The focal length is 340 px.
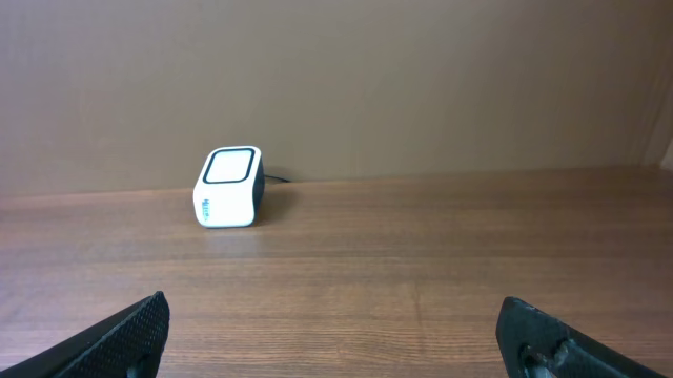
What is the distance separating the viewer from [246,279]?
1.314 feet

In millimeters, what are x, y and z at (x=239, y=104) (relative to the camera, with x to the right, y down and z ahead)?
(-163, -145, 591)

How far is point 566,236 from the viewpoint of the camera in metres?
0.43

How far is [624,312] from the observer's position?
31.8cm

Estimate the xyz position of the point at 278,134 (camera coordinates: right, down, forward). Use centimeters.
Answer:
(-9.9, -9.5, 61.3)

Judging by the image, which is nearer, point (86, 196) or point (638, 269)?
point (638, 269)

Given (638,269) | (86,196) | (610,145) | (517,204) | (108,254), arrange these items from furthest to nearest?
(86,196), (610,145), (517,204), (108,254), (638,269)

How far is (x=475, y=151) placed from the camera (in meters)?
0.61

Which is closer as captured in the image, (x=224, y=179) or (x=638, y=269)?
(x=638, y=269)

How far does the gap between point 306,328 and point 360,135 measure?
0.37 metres

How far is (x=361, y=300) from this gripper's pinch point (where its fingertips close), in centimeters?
27.6

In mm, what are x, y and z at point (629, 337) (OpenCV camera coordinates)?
(256, 130, 293)

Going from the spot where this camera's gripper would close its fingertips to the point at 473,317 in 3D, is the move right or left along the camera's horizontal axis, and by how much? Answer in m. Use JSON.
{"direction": "right", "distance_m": 0.134}

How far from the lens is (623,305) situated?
1.068 feet

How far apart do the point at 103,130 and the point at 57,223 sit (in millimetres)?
178

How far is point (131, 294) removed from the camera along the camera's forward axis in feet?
1.28

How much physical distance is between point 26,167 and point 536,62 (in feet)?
3.11

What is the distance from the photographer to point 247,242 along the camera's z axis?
47.4cm

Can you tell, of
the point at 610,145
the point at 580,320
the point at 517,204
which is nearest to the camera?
the point at 580,320

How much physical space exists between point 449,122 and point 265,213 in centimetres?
35.0

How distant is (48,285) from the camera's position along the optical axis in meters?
0.42

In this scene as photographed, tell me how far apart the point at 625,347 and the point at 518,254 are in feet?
0.44

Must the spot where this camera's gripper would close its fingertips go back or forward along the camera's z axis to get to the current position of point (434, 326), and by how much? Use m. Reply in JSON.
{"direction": "forward", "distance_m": 0.224}

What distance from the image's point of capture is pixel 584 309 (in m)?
0.33

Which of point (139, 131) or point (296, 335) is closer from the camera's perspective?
point (296, 335)

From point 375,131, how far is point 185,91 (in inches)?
13.27

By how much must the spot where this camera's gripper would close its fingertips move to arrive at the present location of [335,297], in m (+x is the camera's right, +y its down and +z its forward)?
(0.003, 0.082, 0.268)
